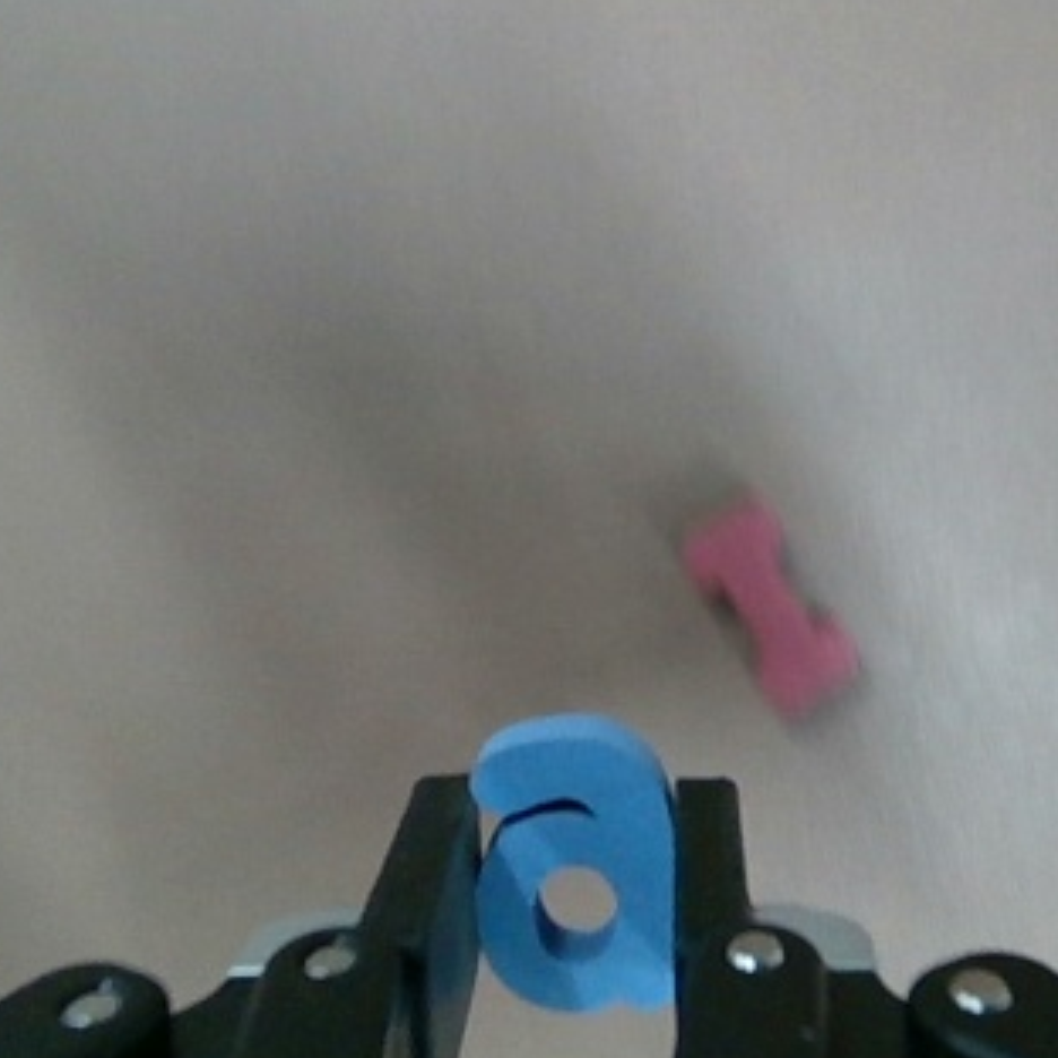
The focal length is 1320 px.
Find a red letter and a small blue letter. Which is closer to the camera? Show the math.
Red letter: pixel (771, 608), depth: about 21.1 cm
Small blue letter: pixel (578, 866), depth: about 14.5 cm
Depths: 14.5 < 21.1
Answer: small blue letter
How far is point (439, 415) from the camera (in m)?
0.218
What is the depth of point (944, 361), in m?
0.218
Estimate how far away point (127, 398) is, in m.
0.218
